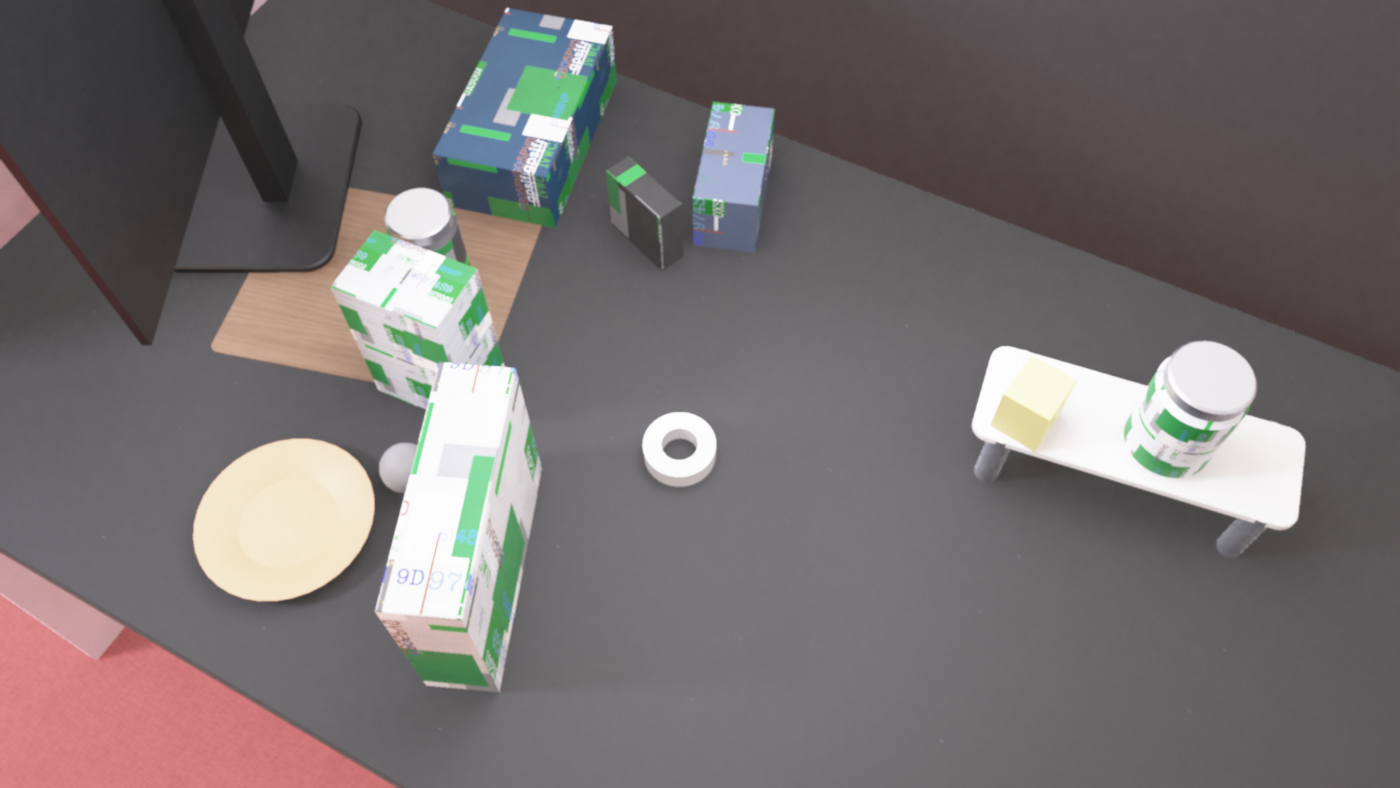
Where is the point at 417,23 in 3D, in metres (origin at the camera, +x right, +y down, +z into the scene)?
(-0.319, -0.419, 1.292)

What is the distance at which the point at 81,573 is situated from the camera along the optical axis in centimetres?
94.8

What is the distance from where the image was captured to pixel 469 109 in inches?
43.92

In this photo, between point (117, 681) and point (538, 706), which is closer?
point (538, 706)

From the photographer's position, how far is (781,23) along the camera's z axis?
4.294ft

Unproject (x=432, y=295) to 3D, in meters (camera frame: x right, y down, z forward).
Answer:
(-0.210, -0.077, 0.898)

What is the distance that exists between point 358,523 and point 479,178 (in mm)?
354

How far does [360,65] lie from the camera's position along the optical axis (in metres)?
1.26

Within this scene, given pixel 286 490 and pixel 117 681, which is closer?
pixel 286 490

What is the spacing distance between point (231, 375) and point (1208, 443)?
83.5 centimetres

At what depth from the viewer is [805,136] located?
1.44 metres

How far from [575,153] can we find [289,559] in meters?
0.48

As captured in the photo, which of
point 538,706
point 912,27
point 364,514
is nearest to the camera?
point 538,706

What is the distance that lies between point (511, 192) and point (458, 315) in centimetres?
23.4

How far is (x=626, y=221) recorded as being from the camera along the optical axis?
1.10m

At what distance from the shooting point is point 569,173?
114.2cm

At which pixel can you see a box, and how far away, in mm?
(463, 530), 788 mm

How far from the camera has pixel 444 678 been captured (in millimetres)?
876
